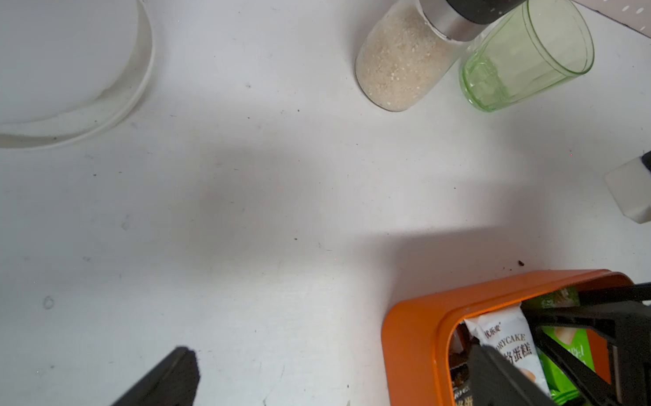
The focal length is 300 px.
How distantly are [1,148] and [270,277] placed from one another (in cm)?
15.1

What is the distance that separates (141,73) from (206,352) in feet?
0.497

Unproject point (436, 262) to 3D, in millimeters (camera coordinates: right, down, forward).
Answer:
(86, 42, 226)

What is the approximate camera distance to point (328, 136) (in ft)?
0.712

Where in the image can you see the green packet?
(563,378)

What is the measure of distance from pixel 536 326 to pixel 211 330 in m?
0.205

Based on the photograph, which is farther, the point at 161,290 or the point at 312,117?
the point at 312,117

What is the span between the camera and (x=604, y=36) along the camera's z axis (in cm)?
39.4

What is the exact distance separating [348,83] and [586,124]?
307mm

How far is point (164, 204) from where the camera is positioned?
174mm

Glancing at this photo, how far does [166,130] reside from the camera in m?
0.182

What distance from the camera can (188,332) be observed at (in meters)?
0.165

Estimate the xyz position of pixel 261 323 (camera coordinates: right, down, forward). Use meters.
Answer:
(-0.037, 0.066, 0.178)

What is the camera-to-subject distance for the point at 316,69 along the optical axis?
22.5cm

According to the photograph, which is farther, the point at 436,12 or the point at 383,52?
the point at 383,52

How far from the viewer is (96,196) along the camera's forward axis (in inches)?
6.45

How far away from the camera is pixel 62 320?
0.149 metres
